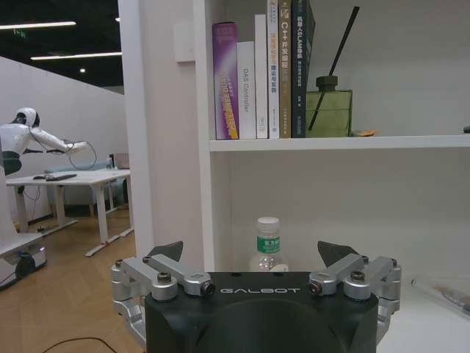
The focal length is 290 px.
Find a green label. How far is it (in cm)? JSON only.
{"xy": [266, 245], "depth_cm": 50.2}
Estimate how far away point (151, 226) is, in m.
0.754
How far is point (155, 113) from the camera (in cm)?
72.5
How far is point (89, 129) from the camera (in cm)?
484.7
